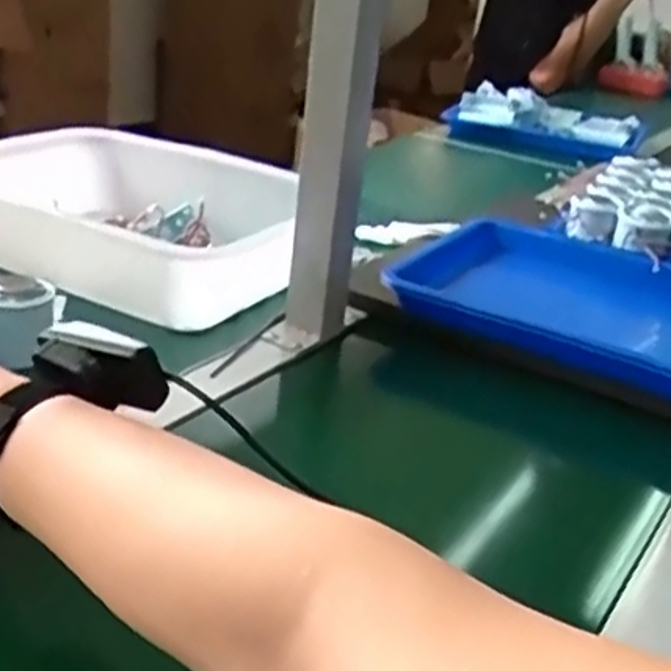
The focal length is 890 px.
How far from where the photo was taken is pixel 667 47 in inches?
82.18

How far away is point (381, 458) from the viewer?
31.83 inches

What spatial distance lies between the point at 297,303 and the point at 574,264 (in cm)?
32.8

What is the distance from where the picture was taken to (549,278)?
3.039 feet

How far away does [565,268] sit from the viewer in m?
0.93

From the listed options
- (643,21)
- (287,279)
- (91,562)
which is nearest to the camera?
(91,562)

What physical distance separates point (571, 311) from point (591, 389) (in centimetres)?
19.5

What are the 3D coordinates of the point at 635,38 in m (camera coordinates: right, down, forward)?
(0.692, -0.684, 2.138)

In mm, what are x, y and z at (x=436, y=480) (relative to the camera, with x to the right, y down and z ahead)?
(91, 130, 799)

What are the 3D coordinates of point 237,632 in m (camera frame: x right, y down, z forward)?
(-0.033, 0.099, 0.292)

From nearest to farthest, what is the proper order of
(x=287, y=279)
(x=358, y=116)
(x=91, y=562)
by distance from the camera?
(x=91, y=562)
(x=358, y=116)
(x=287, y=279)

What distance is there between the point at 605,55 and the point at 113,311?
1.71 meters

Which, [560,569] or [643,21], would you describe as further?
[643,21]

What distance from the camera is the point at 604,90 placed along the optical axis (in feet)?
7.22

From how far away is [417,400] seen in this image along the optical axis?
789 millimetres

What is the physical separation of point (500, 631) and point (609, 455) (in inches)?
18.74

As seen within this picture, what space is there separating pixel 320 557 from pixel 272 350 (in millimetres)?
470

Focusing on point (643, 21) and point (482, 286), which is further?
point (643, 21)

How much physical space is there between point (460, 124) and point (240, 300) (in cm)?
91.3

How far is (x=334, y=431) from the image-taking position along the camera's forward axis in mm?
805

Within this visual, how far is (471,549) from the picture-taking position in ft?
2.63

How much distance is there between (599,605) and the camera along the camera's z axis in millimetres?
776

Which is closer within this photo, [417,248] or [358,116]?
[358,116]
